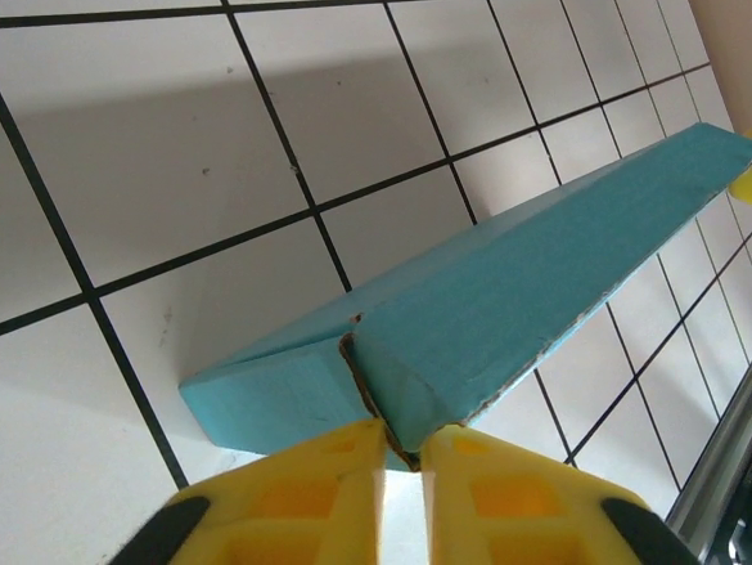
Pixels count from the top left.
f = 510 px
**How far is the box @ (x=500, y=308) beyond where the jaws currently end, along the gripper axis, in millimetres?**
About 20 millimetres.

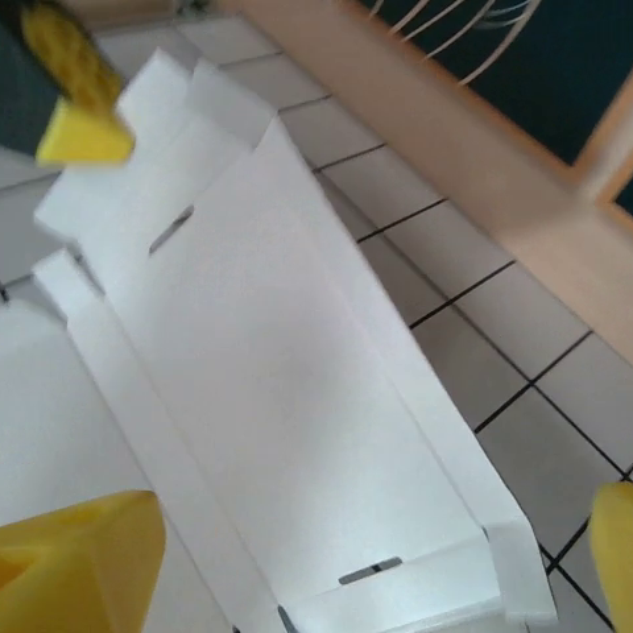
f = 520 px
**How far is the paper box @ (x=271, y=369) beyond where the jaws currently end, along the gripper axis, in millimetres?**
About 147 millimetres.

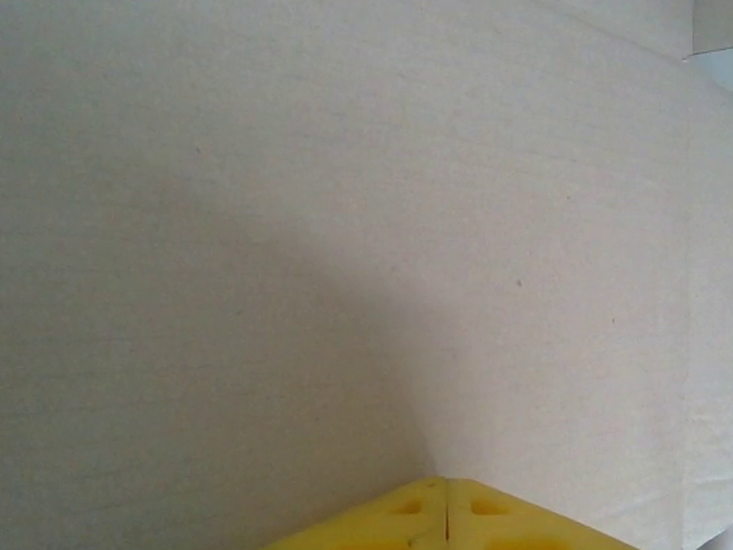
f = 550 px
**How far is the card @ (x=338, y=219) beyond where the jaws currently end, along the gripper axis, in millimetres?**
About 15 millimetres.

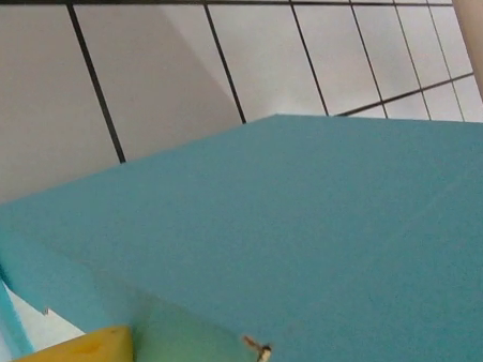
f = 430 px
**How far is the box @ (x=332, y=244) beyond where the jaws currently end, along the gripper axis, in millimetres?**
About 17 millimetres.

